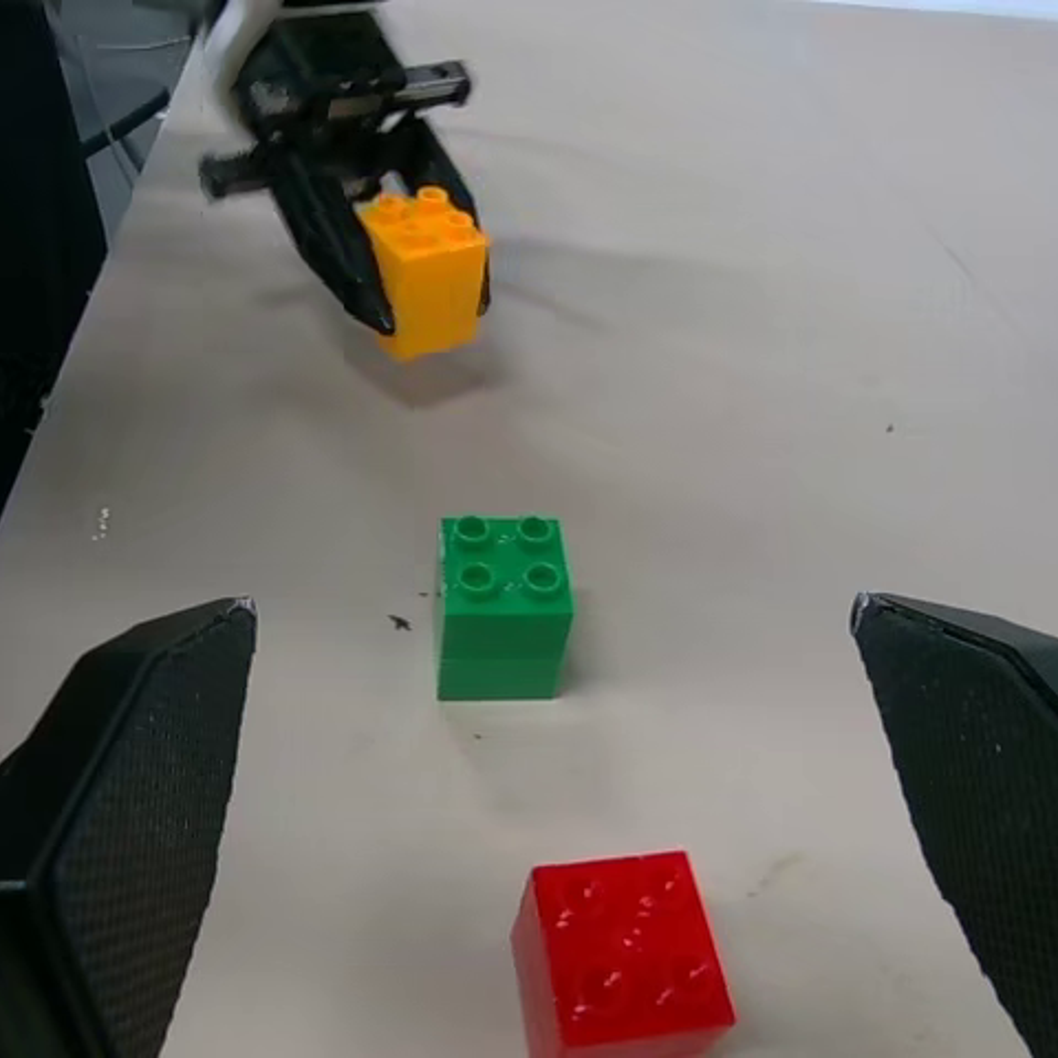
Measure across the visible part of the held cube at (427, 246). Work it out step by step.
Physical span ~ 5.1 cm
Endpoints: (418, 192), (445, 348)
Span in the image = sqrt((445 - 418)**2 + (348 - 192)**2) = 158 px
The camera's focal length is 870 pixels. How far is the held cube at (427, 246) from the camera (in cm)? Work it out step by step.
Distance from the camera = focal length * physical span / span in the image = 870 * 5.1 / 158 = 28.1 cm
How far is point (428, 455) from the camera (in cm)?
26.9
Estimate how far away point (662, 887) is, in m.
0.157
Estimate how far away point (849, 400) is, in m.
0.310
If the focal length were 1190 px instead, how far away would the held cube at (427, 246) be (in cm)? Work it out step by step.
Distance from the camera = focal length * physical span / span in the image = 1190 * 5.1 / 158 = 38.4 cm
